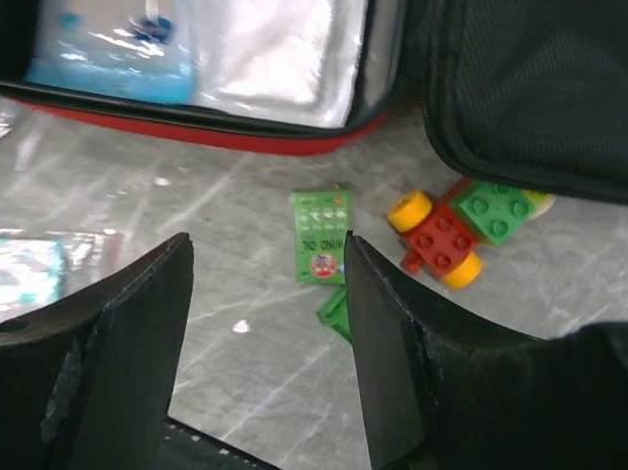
What would the small green box at (x=323, y=219) measure tip to tip?
At its longest, the small green box at (x=323, y=219) measures roughly 5.6 cm.
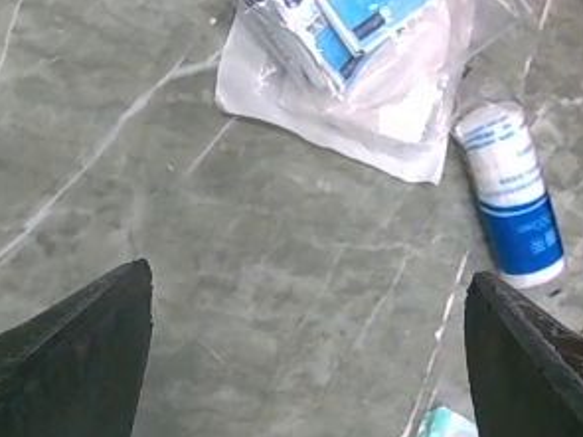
What would the blue-labelled bottle at (x=518, y=216) measure tip to tip?
At its longest, the blue-labelled bottle at (x=518, y=216) measures roughly 8.6 cm.
